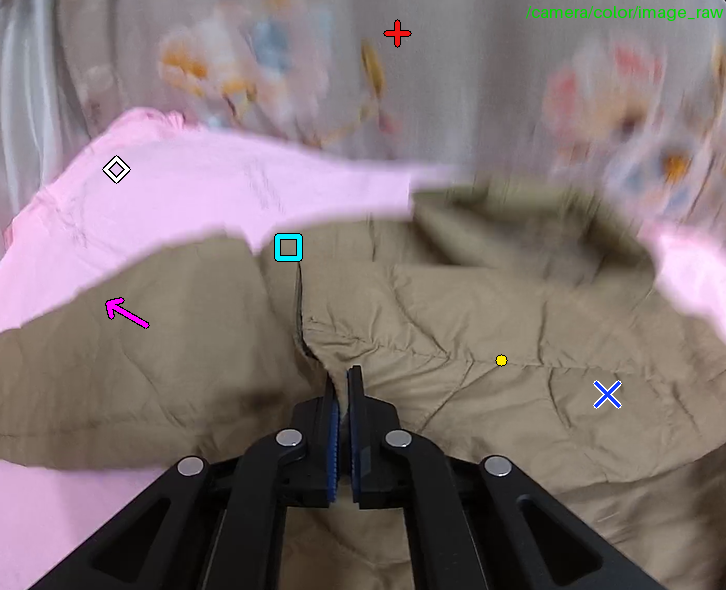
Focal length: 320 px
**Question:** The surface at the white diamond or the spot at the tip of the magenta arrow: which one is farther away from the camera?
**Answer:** The surface at the white diamond

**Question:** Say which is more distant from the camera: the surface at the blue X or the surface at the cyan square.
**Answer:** The surface at the cyan square

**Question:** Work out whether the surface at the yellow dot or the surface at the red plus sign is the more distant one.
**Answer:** The surface at the red plus sign

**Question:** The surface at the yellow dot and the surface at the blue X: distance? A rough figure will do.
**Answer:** Around 84 mm

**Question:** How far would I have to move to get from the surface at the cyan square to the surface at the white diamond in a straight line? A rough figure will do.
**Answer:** Around 254 mm

